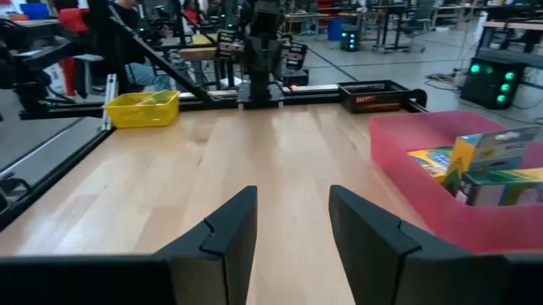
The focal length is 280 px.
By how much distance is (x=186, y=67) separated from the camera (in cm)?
201.3

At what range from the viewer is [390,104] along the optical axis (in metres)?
0.674

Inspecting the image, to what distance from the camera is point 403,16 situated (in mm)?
4949

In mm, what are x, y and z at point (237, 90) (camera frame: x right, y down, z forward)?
(-102, -187, 857)

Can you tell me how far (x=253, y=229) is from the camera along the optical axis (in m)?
0.091

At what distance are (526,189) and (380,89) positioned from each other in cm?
50.0

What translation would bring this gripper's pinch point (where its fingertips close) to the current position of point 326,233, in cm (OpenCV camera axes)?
(5.6, 8.0, 21.7)

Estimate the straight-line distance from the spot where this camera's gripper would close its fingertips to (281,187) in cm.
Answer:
30.5

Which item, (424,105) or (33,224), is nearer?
(33,224)

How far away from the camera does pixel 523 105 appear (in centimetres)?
296.8

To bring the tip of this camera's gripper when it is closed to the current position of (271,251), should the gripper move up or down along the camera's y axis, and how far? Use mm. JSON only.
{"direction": "down", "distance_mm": 93}

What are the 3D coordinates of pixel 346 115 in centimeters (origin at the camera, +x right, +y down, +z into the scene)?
(18.6, -8.5, 67.3)

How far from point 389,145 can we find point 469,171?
111mm

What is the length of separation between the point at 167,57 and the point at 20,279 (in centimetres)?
215.3

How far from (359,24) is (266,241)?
5.780 metres

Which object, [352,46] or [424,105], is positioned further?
[352,46]

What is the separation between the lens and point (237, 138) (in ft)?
1.887

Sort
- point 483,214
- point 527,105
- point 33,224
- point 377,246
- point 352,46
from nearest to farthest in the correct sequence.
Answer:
point 377,246 < point 483,214 < point 33,224 < point 527,105 < point 352,46

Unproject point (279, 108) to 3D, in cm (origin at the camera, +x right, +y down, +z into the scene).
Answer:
(2.5, -11.1, 73.9)

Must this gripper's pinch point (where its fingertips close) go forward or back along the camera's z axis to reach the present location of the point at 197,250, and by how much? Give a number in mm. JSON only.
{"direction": "back", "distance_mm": 50}

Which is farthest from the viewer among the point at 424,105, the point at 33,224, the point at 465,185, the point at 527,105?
the point at 527,105

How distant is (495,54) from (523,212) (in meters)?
3.608

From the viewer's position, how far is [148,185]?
431mm

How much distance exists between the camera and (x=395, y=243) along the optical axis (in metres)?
0.062

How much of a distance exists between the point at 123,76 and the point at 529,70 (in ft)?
12.484

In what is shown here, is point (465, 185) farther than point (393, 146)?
No

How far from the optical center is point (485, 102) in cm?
302.7
